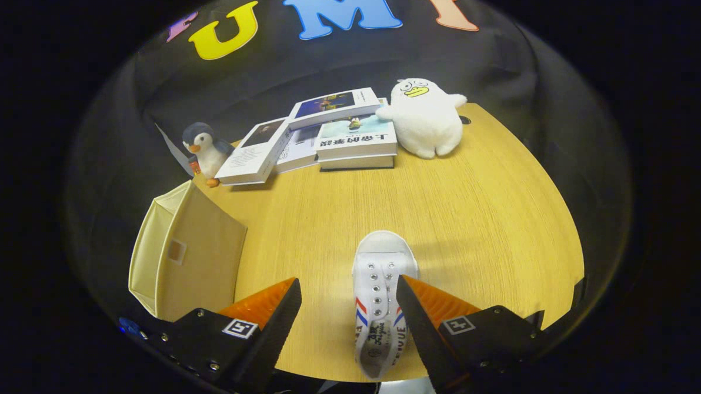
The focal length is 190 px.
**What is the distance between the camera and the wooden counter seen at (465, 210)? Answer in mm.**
296

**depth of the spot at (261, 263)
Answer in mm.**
326

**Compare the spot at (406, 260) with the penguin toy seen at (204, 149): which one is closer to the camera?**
spot at (406, 260)

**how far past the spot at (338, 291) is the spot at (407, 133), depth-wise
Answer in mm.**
105

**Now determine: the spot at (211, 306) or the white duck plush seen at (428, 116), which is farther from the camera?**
white duck plush seen at (428, 116)

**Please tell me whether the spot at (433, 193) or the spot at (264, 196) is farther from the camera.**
spot at (264, 196)

